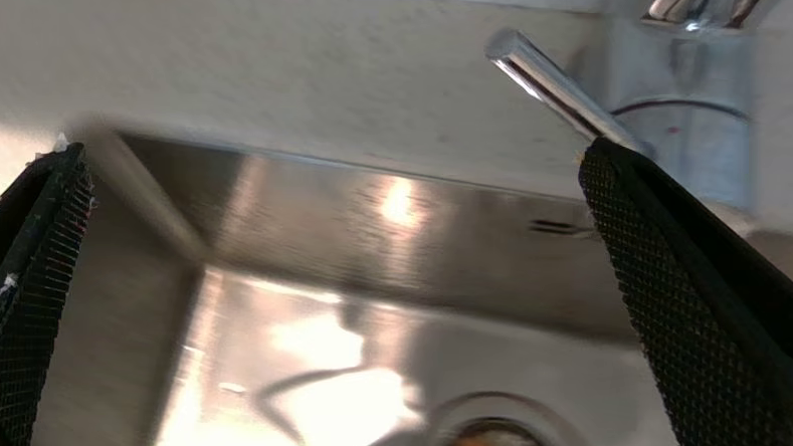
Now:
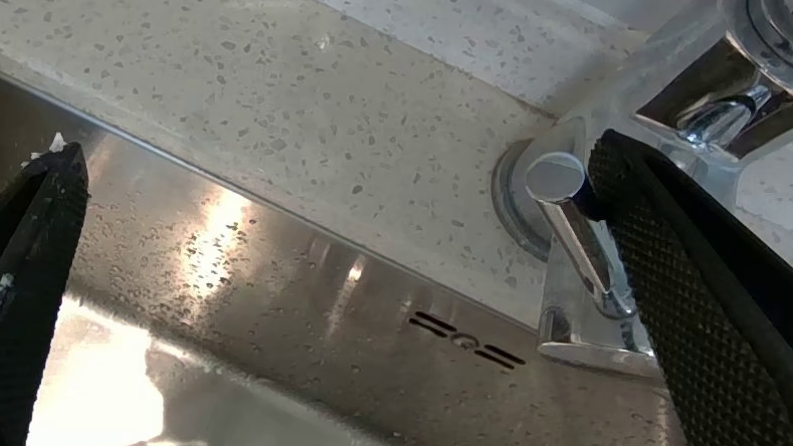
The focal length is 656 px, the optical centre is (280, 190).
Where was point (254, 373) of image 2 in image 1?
[432, 303]
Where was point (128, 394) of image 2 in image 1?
[333, 344]
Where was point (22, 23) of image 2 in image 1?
[159, 95]
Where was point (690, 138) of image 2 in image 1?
[691, 27]
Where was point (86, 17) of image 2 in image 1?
[201, 74]
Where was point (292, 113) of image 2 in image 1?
[375, 93]
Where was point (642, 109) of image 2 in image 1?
[645, 15]
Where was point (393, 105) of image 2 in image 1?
[458, 58]
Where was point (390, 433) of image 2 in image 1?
[570, 327]
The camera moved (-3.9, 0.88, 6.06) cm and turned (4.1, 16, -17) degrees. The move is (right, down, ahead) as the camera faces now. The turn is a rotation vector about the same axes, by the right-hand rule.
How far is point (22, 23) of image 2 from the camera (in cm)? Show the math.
Match in image 1: (159, 95)
Lens distortion: small
Corrected for the turn = (159, 95) rotated by (-4.1, -16, 17) degrees = (-11, 74)
Shift in y = 74 - 23 = 51 px
Pixels from centre = 74 - 190 = -116 px
Depth = (focal length × move down - pixels from centre × move ahead) / shift = (656 × 0.88 - (-116) × 6.06) / 51 = (577.28 - (-702.96)) / 51 = 1280.24 / 51 = 25.1 cm
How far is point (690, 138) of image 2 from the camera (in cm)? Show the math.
Match in image 1: (691, 27)
Lens distortion: small
Corrected for the turn = (691, 27) rotated by (-4.1, -16, 17) degrees = (487, 178)
Shift in x = 487 - 690 = -203 px
Pixels from centre = 487 - 280 = 207 px
Depth = (focal length × move right - pixels from centre × move ahead) / shift = (656 × (-3.9) - 207 × 6.06) / (-203) = (-2558.4 - 1254.42) / (-203) = -3812.82 / (-203) = 18.8 cm
